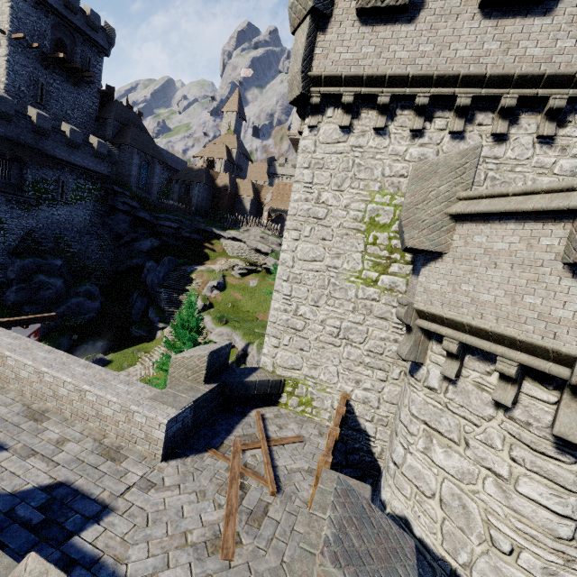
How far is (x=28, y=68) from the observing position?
100 ft

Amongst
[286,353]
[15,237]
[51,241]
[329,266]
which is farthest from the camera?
[51,241]

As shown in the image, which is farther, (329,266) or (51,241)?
(51,241)

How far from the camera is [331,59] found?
327 inches

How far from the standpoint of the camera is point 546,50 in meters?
6.78

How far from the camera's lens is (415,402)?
702cm

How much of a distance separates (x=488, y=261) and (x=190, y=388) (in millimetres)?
7604

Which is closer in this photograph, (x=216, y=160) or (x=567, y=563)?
(x=567, y=563)

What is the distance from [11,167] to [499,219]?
41.7 metres

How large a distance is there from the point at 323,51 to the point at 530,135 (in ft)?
19.7

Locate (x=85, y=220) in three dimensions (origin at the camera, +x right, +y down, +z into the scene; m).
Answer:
(-23.89, -8.00, 33.91)

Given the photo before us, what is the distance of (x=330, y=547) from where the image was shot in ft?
10.6

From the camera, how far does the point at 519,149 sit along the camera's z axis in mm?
7348

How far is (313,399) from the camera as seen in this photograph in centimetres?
941

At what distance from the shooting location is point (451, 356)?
618 cm

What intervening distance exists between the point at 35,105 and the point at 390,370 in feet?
147

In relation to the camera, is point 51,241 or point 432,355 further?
point 51,241

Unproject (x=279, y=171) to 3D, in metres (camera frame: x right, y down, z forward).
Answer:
(-2.13, -26.25, 64.88)

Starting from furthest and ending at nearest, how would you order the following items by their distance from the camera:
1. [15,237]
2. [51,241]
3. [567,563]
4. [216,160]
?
1. [216,160]
2. [51,241]
3. [15,237]
4. [567,563]

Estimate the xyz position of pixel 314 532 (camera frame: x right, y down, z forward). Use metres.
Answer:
(0.39, 3.72, 4.40)

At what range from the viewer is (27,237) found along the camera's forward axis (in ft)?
94.5

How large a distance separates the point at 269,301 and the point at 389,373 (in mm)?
24912

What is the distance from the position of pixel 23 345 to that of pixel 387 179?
11746mm
